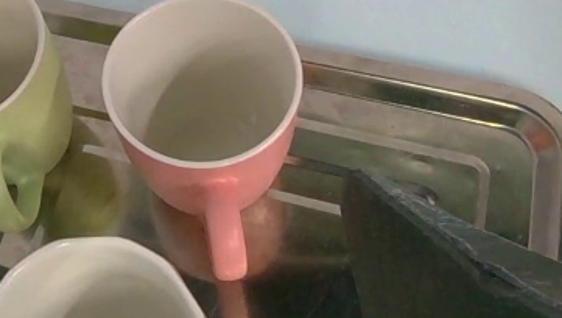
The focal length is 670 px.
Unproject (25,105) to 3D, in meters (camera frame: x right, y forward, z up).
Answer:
(-0.110, 0.275, 0.023)

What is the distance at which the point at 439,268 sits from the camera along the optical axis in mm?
106

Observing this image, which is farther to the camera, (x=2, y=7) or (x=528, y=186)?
(x=528, y=186)

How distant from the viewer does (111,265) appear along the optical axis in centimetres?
24.5

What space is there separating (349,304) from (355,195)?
20.8 centimetres

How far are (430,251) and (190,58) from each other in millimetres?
234

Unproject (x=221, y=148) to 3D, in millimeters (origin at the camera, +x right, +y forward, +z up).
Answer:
(-34, 370, 6)

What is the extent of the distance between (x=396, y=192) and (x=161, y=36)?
0.194m

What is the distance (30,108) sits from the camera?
0.279 meters

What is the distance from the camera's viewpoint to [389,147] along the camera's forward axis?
1.235 ft

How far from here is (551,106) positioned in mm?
383

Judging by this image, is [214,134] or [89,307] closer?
[89,307]

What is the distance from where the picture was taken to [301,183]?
0.367 metres

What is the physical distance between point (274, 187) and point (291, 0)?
12.2cm

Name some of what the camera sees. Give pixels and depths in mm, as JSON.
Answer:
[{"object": "metal tray", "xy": [488, 120], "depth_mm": 384}]

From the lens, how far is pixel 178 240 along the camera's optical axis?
35.2 centimetres

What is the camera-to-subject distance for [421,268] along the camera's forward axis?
0.370ft

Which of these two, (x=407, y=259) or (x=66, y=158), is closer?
(x=407, y=259)
